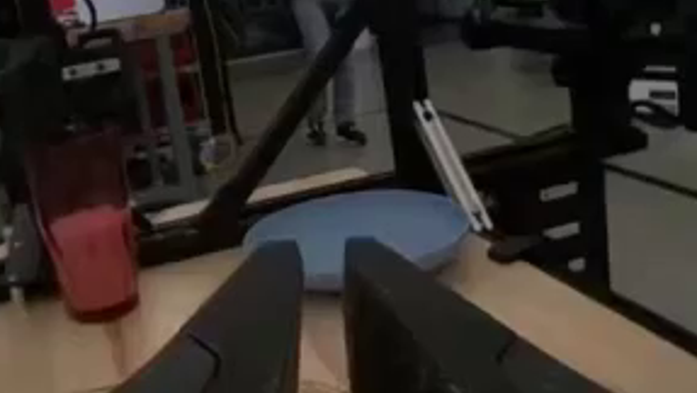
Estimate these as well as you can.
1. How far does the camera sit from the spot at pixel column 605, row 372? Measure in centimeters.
50.3 cm
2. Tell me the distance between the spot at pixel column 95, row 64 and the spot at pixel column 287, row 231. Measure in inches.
9.8 in
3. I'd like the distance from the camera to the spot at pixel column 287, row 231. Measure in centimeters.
74.6 cm
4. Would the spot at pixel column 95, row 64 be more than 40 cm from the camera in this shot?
yes
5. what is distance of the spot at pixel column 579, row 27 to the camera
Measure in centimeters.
86.5 cm
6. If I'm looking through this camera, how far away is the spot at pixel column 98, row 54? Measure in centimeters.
58.7 cm
